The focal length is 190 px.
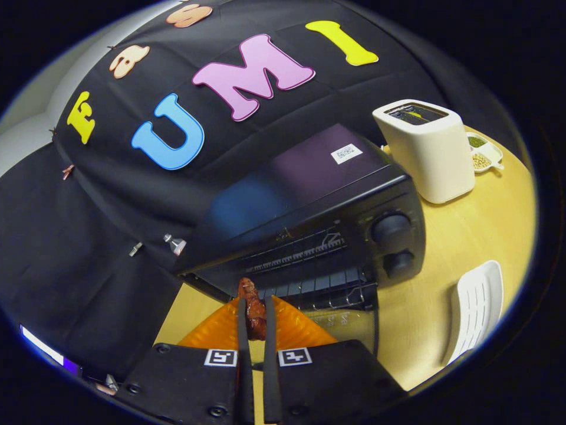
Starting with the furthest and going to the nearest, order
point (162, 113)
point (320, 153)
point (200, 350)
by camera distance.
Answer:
point (162, 113)
point (320, 153)
point (200, 350)

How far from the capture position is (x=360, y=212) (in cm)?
14.1

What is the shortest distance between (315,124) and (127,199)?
961 mm

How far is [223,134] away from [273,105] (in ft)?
0.713

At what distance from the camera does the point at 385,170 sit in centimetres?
14.1

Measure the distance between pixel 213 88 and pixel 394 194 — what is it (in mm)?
684

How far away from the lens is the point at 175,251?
1.806 ft

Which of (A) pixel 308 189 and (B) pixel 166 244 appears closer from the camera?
(A) pixel 308 189

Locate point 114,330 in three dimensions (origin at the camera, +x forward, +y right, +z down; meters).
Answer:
(0.526, -0.882, 0.744)

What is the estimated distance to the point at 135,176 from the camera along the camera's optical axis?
69.6cm

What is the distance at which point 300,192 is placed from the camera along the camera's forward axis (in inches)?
7.81

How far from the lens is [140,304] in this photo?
736mm

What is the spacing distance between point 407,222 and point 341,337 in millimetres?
203

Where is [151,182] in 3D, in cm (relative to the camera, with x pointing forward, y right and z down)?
(72.3, -58.8, -16.5)

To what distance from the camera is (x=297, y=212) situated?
0.569 ft

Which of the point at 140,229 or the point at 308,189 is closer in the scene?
the point at 308,189

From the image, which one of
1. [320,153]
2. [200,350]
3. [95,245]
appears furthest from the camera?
[95,245]

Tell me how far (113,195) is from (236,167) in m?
0.752

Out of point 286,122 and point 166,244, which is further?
point 166,244

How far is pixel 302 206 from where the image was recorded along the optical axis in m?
0.177

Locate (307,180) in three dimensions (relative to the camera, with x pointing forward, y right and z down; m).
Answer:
(0.212, 0.028, -0.041)

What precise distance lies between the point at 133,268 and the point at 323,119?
1.244 metres

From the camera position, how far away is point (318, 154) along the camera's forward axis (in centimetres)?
25.5
